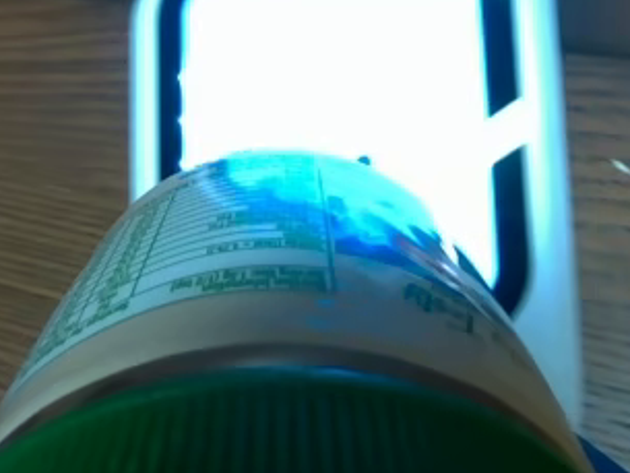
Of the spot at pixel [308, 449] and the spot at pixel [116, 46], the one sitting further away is the spot at pixel [116, 46].
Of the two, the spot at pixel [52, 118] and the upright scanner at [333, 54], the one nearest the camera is the upright scanner at [333, 54].
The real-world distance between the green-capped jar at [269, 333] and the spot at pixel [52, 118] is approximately 22 cm.
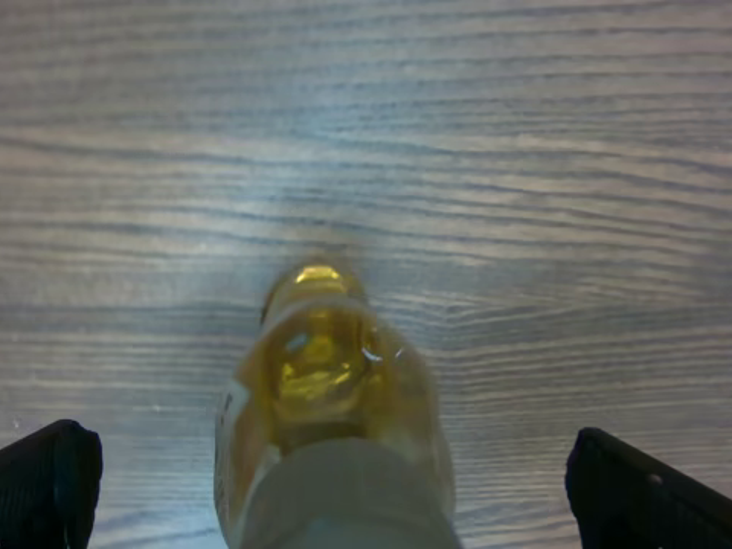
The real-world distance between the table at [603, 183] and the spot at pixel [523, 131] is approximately 4 cm.
